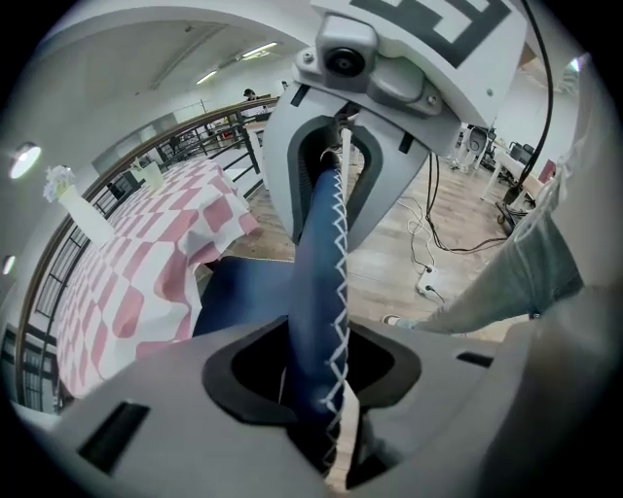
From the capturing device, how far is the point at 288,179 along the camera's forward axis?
9.0 centimetres

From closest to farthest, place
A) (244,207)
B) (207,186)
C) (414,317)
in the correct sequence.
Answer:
(207,186) < (244,207) < (414,317)

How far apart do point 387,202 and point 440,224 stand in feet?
5.081

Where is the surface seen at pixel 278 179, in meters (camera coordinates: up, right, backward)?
(0.045, -0.020, -0.092)

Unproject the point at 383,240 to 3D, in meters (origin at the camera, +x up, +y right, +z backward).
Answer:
(0.044, 0.568, -1.054)

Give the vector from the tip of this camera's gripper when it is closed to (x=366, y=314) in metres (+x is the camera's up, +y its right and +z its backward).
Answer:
(-0.341, 0.322, -0.657)

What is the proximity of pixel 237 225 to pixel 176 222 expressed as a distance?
15.6 centimetres

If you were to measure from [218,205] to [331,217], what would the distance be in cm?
31.4

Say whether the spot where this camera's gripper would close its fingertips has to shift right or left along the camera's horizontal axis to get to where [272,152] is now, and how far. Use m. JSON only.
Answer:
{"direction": "left", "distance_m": 0.031}

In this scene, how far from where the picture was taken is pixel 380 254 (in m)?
0.989

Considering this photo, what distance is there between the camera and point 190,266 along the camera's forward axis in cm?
22.8

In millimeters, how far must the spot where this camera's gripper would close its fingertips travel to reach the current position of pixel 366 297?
833

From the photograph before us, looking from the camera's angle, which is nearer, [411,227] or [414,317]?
[414,317]

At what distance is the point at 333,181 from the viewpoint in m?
0.114

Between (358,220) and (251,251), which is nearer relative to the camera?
(358,220)

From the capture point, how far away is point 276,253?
42.63 inches

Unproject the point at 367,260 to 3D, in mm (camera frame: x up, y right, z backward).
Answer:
(-95, 405, -973)

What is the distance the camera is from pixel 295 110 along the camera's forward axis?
0.066 m

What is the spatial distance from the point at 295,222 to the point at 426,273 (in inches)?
42.33

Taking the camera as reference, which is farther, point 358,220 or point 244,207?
point 244,207

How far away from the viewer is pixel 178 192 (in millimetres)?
315

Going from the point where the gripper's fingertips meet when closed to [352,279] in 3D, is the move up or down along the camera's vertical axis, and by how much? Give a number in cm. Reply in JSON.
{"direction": "down", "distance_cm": 16.1}

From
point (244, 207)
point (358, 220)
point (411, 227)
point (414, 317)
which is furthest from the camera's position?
point (411, 227)

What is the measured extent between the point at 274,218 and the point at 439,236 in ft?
4.881

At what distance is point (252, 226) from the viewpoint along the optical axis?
0.408m

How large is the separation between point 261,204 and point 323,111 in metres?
1.562

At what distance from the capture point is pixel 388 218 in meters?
1.192
